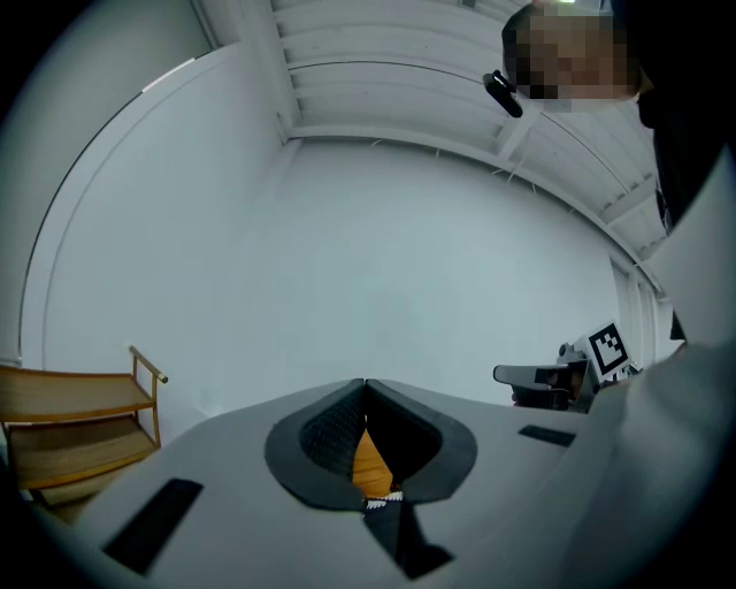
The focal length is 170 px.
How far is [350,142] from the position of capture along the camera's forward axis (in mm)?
1189

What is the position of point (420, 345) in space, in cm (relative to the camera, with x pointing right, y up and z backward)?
(28.6, -27.1, -88.4)

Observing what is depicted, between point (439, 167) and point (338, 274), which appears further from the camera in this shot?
point (439, 167)

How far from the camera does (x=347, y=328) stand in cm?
90.1

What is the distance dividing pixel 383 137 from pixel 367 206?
64.1 cm

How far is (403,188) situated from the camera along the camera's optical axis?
108.5 centimetres

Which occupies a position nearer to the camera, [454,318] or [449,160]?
[454,318]

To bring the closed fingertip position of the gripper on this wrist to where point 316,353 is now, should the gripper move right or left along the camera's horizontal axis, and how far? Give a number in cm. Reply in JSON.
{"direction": "left", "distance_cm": 27.1}

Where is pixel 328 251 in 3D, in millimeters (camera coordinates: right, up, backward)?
(-226, 258, -989)

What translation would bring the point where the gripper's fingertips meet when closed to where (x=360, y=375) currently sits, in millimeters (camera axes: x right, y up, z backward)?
(-40, -361, -733)

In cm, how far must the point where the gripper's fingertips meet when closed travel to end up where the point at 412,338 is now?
83.6

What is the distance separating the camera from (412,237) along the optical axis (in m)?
1.011

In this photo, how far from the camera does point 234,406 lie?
77.9 cm

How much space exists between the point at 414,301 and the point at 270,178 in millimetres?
1327

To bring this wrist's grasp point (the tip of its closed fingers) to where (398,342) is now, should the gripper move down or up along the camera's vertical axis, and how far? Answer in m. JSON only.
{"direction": "down", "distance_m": 0.196}

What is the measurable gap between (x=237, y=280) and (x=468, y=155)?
74.97 inches

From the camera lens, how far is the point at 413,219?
1.036 metres

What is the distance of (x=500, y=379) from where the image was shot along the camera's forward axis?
194 mm

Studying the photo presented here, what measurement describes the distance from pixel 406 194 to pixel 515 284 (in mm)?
963

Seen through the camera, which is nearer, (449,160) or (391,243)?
(391,243)

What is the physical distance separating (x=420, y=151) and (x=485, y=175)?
23.44 inches

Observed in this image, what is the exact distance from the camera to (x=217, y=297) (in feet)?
2.857

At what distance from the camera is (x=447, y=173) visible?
1.121 metres

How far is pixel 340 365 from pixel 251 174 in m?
1.331

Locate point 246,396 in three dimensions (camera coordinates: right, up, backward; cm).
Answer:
(-69.6, -58.8, -80.2)
